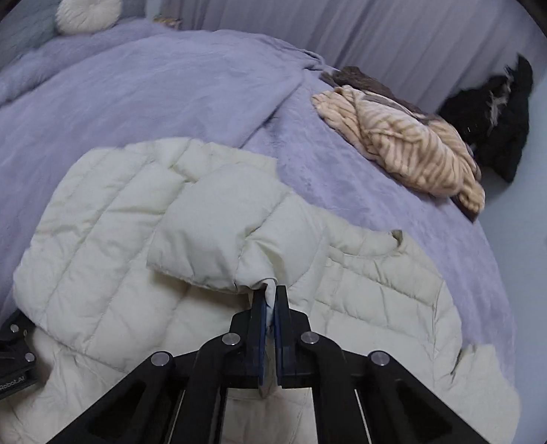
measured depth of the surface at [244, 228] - 12.1 cm.
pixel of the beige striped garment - [404, 142]
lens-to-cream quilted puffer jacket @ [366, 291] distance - 19.1 cm.
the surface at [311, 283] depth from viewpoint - 14.8 cm.
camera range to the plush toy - Not in this picture.
